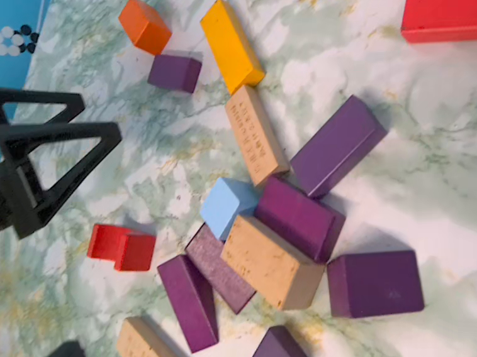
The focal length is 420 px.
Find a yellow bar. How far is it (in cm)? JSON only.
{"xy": [238, 63], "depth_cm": 33.0}
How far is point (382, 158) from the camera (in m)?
0.252
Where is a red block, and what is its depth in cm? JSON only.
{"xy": [455, 10], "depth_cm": 23.2}
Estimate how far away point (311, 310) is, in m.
0.254
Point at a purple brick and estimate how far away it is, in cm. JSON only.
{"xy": [351, 134], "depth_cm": 25.4}
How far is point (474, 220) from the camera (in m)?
0.214
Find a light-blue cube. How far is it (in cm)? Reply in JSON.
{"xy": [233, 199], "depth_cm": 27.8}
